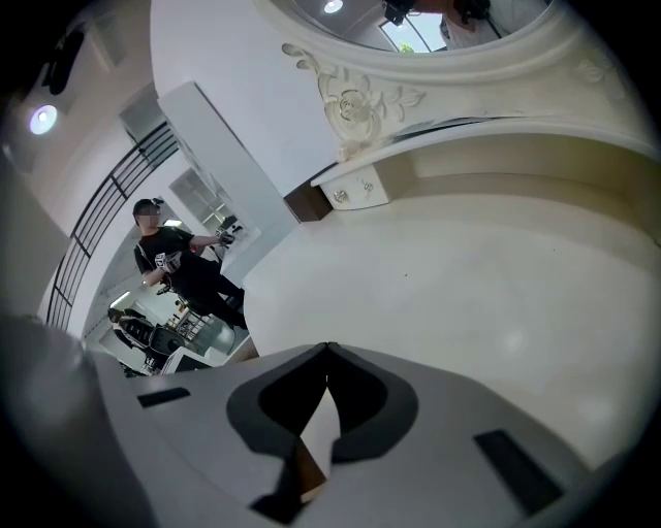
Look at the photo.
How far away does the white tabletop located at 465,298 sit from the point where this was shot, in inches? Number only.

3.5

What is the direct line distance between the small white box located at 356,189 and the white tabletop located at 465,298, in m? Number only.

0.243

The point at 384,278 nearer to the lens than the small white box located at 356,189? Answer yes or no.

Yes

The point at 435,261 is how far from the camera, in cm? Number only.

12.5

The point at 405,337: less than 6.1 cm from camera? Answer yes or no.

No

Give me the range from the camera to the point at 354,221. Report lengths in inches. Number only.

10.7

